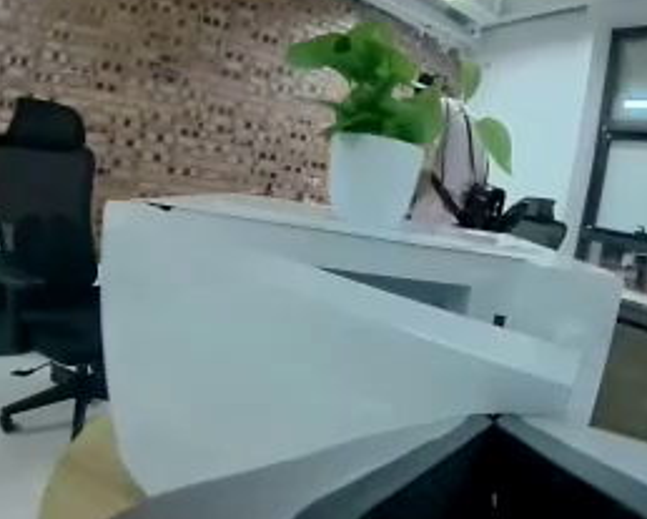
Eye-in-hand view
Give the depth of point (628, 297) relative to the camera. Roughly is fine. Tell me briefly.
=> The depth is 4 ft.
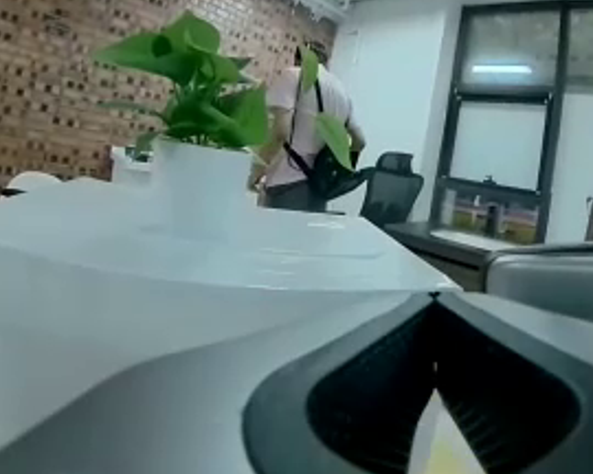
Give the depth of point (435, 69) relative to the camera. Roughly is fine. Tell me briefly.
=> The depth is 8 ft.
